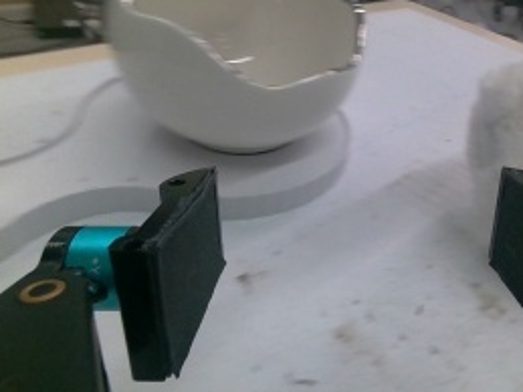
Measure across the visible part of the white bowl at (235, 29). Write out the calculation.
Actual span ≈ 12.5 cm
Opposite edges: (116, 52), (360, 52)
Span in the image = 360 - 116 = 244 px
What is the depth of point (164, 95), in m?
0.21
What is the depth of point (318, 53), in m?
0.28
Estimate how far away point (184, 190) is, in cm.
9.2
